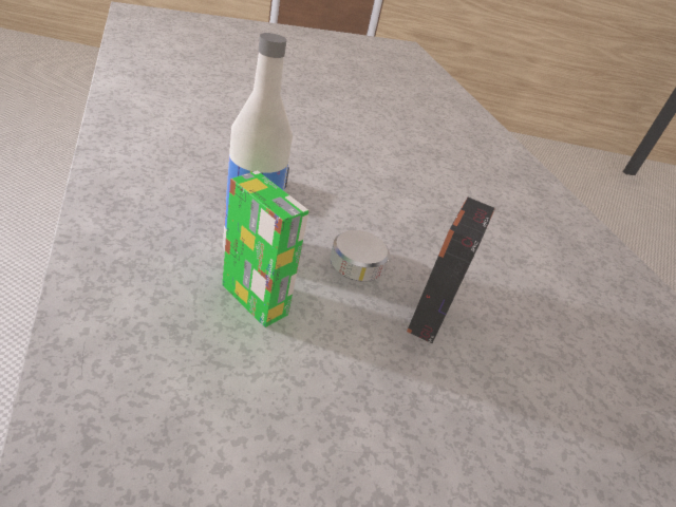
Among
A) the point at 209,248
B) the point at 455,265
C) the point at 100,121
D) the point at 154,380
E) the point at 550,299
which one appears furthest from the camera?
the point at 100,121

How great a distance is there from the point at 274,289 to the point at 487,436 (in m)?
0.296

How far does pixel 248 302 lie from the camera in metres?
0.643

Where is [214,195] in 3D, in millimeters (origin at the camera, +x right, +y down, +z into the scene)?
(-201, -94, 833)

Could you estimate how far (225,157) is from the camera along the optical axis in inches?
36.68

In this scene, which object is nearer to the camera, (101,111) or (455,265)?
(455,265)

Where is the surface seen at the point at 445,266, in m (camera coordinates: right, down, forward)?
(0.126, 0.016, 0.602)

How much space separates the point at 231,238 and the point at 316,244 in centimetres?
19.4

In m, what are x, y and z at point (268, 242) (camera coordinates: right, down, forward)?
(-0.077, -0.012, 0.565)

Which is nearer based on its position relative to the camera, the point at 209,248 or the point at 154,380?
the point at 154,380

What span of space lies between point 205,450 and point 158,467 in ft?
0.146

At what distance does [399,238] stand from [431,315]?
0.734ft

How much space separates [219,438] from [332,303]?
0.799ft

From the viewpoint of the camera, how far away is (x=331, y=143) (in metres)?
1.060

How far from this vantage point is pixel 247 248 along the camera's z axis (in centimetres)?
60.1

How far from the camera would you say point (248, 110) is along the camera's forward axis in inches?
23.72

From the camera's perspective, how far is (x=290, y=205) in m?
0.557

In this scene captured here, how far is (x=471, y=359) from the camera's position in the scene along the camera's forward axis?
66.5 centimetres

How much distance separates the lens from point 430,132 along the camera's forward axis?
120.4 centimetres

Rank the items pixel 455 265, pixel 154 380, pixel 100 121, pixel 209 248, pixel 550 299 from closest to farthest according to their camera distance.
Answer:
pixel 154 380
pixel 455 265
pixel 209 248
pixel 550 299
pixel 100 121

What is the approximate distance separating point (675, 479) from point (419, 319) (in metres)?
0.338

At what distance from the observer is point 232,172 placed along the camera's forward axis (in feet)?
2.121

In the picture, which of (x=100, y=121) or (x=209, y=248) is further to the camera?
(x=100, y=121)
